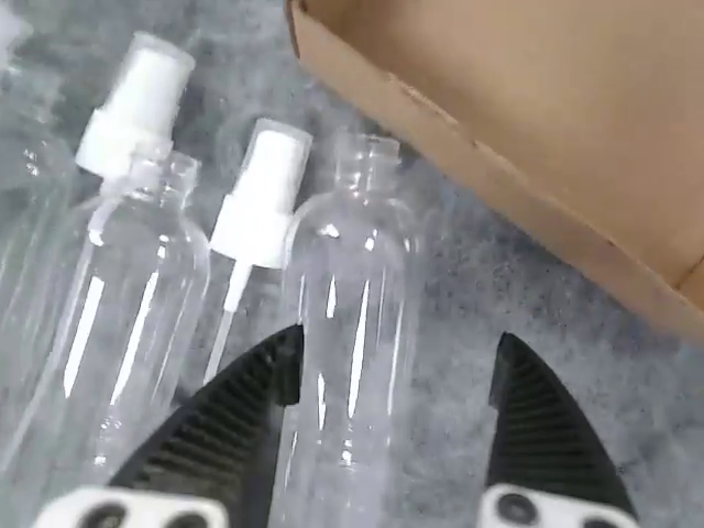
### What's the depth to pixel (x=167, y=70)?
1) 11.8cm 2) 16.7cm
2

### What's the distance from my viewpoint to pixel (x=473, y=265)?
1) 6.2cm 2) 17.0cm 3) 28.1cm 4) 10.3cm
2

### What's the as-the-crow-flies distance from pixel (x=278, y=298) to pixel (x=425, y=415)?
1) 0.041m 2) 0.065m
2

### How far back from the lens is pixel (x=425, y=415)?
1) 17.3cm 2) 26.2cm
1

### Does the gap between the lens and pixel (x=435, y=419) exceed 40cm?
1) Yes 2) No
2

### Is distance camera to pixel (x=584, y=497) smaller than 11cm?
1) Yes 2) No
1

